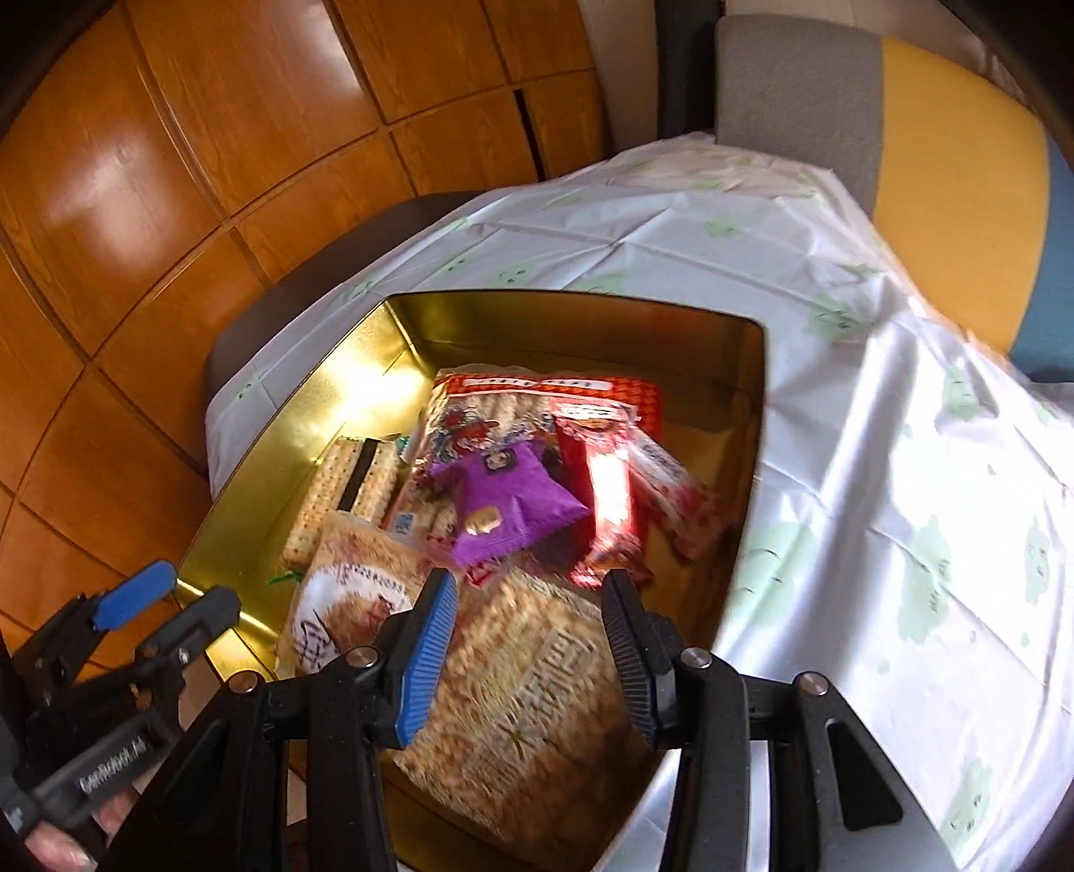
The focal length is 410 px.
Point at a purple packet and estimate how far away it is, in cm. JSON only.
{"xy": [510, 503], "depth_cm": 15.8}
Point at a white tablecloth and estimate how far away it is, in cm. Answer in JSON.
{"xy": [839, 469], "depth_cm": 16.9}
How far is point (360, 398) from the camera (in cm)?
30.1
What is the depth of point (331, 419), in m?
0.282
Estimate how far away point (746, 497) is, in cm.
14.6
